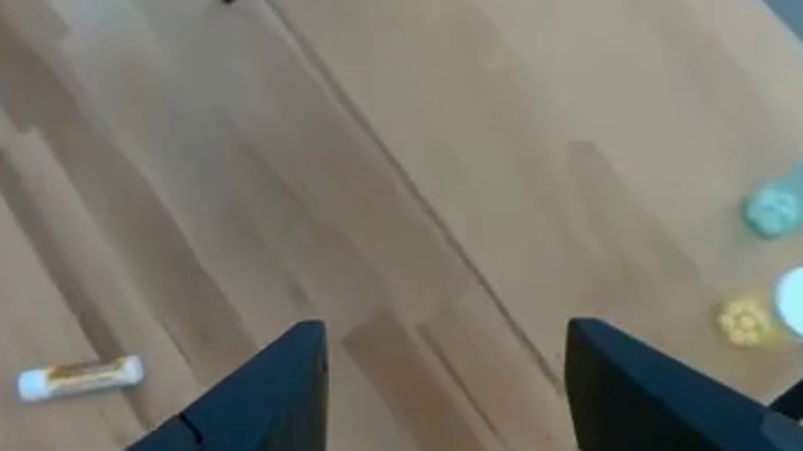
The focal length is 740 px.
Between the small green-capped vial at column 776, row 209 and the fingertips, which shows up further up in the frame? the small green-capped vial at column 776, row 209
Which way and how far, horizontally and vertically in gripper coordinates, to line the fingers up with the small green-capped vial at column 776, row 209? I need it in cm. right: 15.6 cm, down: 5.0 cm
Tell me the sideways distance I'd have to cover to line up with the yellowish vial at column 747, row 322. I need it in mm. right: 146 mm
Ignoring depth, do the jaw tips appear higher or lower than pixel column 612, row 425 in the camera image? higher
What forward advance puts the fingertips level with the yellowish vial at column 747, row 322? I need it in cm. 18.9 cm
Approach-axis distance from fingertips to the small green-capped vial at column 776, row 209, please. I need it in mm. 202 mm
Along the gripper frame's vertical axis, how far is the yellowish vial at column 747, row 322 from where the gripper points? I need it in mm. down: 98 mm
